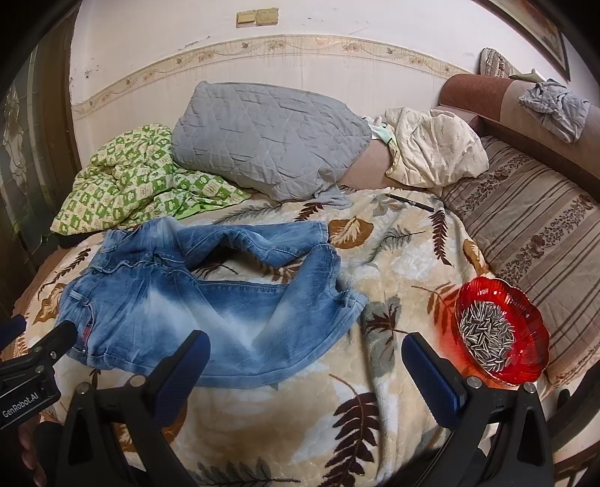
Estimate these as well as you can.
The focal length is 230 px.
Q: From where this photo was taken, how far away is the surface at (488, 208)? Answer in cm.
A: 45.1
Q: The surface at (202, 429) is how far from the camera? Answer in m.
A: 0.193
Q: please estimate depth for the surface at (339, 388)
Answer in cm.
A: 23.9
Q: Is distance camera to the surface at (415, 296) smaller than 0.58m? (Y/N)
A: Y
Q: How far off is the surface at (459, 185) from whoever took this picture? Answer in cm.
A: 57.1
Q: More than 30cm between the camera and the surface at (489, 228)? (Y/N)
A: Y
